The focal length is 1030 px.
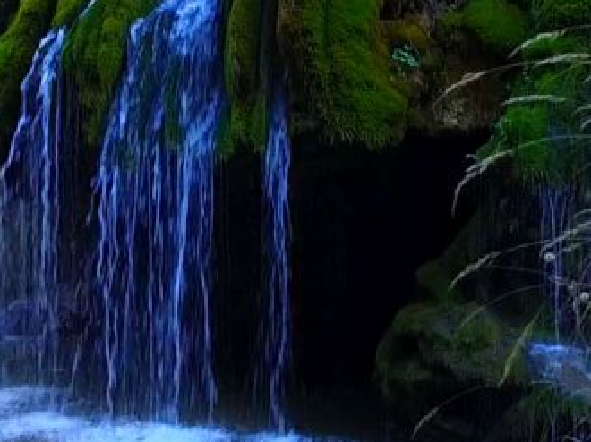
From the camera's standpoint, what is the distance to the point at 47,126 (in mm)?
10131

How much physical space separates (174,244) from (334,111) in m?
2.18

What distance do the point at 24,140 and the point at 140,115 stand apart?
1556mm

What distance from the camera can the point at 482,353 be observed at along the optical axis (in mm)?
7366

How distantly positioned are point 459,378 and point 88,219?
4660 mm

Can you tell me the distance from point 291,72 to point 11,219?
8720 mm

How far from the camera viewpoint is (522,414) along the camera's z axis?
7.06m

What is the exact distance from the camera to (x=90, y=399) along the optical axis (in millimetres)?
10180

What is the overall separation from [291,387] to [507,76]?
12.9ft

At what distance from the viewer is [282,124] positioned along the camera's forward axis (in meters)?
8.46

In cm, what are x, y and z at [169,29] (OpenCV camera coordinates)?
(-116, -176, 956)

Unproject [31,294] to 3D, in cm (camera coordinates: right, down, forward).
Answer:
(-427, 120, 1680)

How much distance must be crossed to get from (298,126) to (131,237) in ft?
7.29

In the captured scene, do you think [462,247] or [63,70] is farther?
[63,70]

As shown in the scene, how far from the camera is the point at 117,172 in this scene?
9.58m

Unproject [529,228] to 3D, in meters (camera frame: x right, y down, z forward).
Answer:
(1.72, 0.05, 7.49)

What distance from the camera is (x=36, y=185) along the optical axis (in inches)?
405

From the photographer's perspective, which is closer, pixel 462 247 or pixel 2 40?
pixel 462 247

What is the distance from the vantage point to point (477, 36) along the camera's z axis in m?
8.31

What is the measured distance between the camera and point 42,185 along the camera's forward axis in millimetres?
10244
